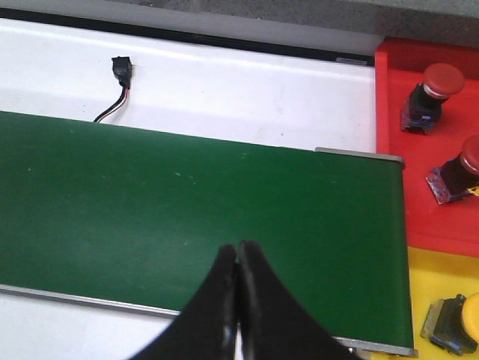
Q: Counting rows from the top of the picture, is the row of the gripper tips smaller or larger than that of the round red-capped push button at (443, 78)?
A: larger
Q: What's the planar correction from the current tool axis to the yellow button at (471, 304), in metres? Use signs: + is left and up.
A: (-0.163, -0.110)
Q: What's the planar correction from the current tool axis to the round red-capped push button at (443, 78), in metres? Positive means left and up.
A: (-0.191, +0.030)
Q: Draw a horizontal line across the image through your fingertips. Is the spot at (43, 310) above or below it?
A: below
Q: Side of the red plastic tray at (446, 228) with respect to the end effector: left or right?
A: right
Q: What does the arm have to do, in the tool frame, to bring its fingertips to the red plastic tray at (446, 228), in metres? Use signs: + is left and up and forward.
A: (-0.200, -0.109, +0.225)
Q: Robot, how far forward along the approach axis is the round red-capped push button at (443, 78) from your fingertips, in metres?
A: 0.266
